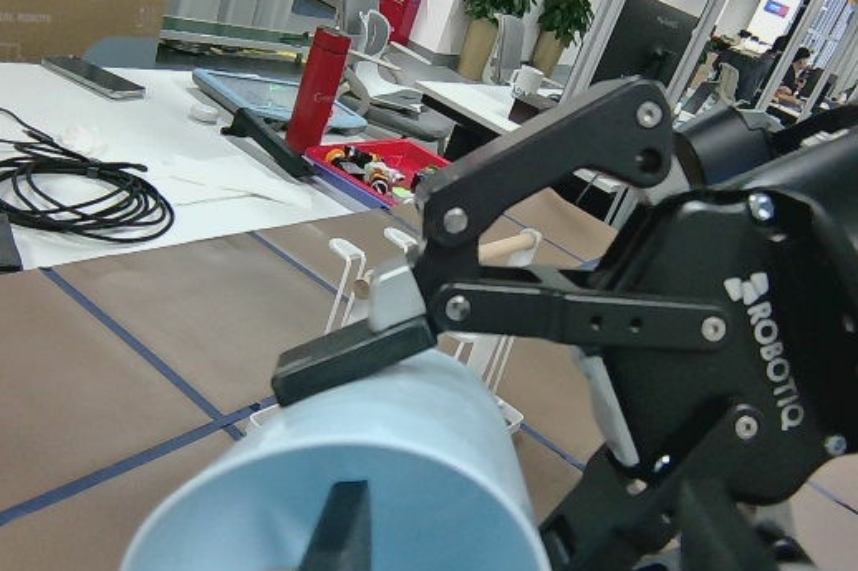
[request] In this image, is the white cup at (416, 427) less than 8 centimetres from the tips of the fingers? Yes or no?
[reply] yes
